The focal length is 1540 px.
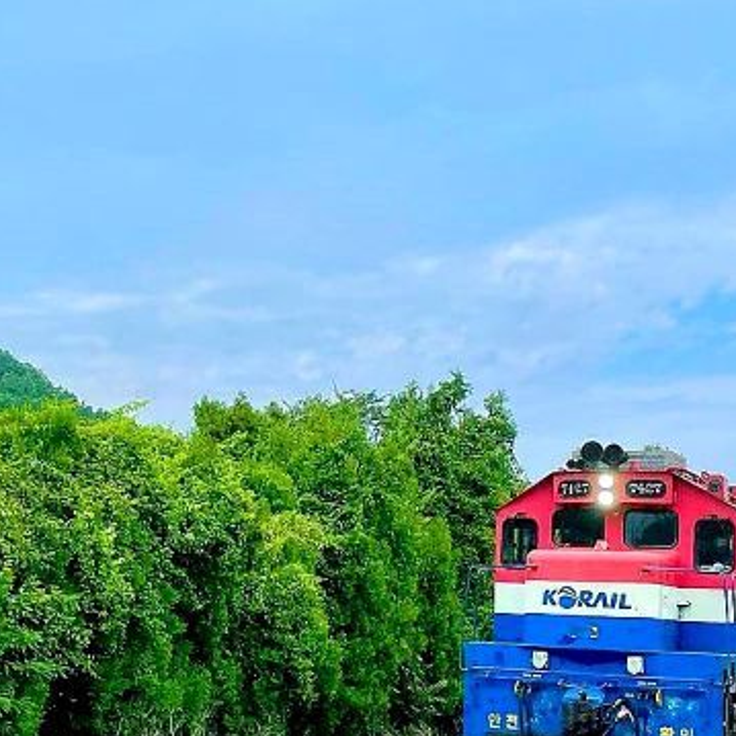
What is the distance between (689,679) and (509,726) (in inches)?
80.6

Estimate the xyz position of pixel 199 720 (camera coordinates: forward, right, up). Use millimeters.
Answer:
(18054, -1986, -4178)

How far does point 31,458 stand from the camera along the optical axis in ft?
53.9

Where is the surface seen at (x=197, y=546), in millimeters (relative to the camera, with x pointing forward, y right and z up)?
(17527, -1948, -2048)

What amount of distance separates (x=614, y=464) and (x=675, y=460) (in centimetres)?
68

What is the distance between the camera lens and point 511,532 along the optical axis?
18449 millimetres

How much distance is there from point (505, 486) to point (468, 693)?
14.7 meters

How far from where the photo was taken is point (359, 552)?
22.9 meters

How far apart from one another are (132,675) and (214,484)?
2.71m

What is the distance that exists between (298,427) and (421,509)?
4227mm

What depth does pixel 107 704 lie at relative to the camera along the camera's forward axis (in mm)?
16243

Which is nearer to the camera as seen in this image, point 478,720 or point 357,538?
point 478,720

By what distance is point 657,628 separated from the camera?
1693 cm

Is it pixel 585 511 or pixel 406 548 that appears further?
pixel 406 548

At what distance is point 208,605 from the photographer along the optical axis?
18.2 m

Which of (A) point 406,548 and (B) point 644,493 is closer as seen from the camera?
(B) point 644,493

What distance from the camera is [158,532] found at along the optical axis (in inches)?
682

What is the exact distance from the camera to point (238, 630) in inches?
767

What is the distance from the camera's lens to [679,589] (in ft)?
56.4

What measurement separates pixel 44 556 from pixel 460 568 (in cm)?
1527

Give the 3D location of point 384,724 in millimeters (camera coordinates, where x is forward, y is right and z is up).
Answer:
(23686, 249, -5493)
